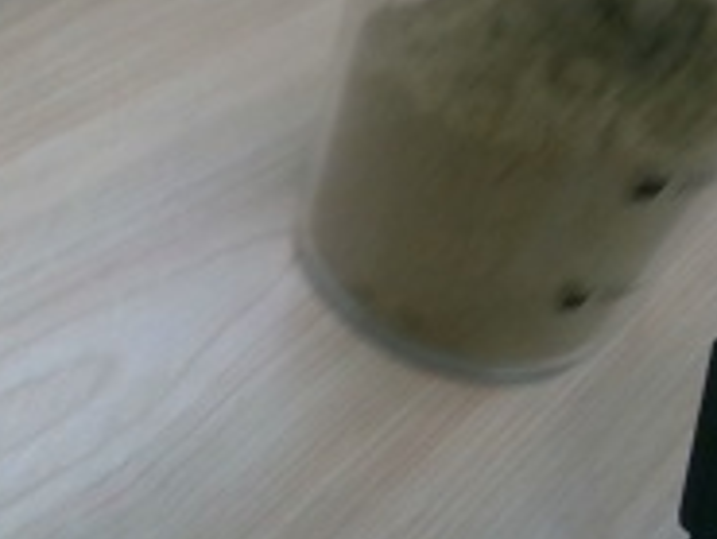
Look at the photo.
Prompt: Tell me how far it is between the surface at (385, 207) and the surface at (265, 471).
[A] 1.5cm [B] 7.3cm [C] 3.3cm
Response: C

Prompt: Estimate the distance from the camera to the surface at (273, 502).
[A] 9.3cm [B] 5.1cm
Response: A

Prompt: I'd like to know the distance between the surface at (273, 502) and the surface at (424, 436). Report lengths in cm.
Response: 2.1cm

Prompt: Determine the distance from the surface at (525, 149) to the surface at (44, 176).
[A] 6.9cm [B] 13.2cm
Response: A

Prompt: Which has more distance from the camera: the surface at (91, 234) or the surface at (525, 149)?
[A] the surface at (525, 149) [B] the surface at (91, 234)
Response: B

